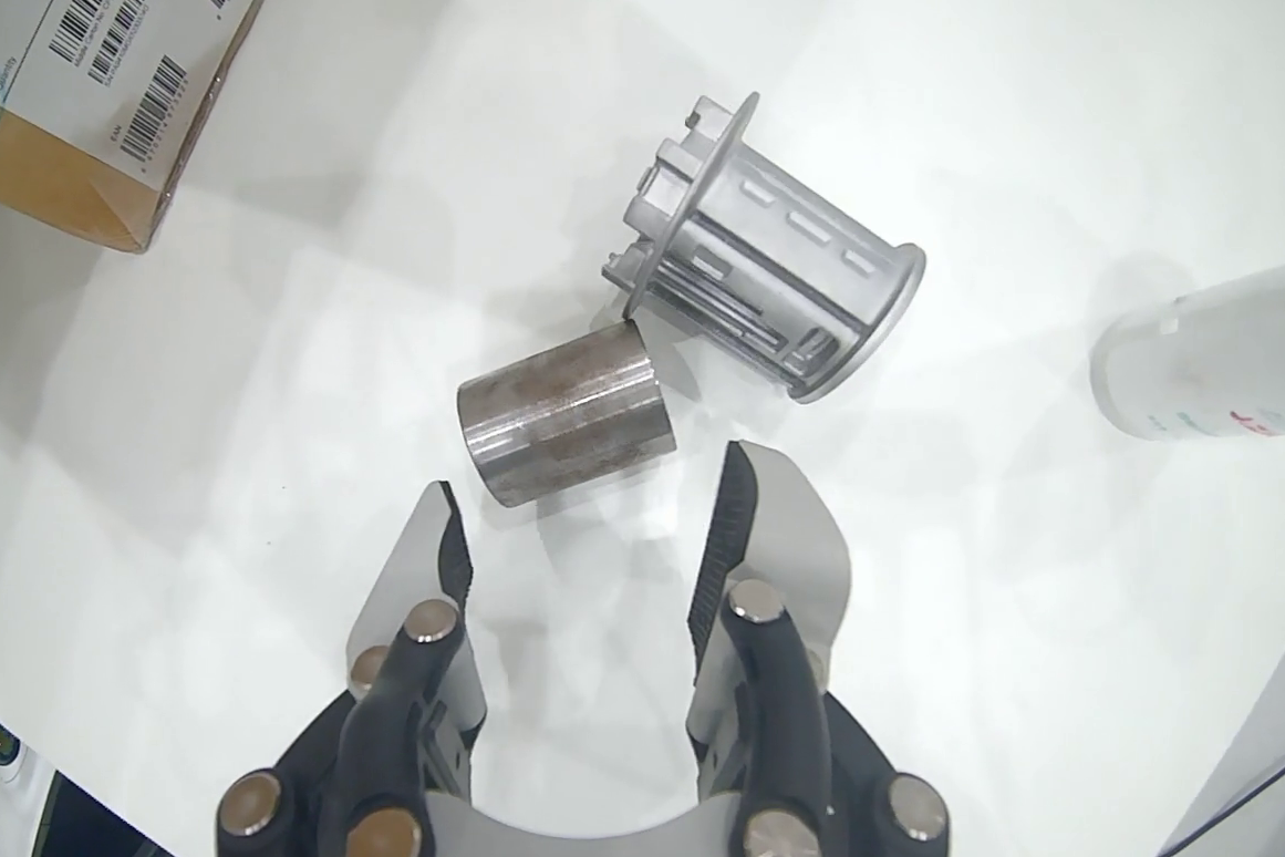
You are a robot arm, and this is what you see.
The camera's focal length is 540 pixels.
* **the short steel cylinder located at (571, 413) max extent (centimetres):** 5
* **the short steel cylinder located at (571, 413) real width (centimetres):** 4
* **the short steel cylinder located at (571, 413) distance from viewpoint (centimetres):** 14
